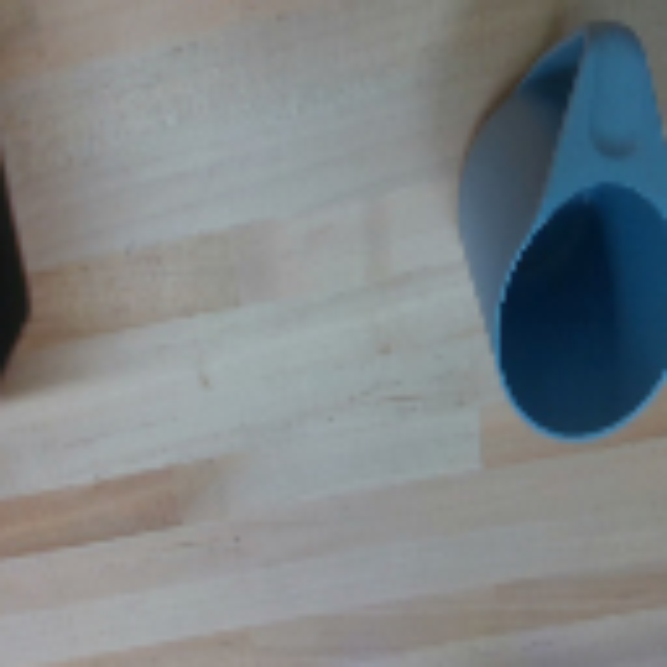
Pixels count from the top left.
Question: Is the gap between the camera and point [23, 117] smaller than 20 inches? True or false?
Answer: true

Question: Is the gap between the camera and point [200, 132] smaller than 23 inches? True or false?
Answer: true

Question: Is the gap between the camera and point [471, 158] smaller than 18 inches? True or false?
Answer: true

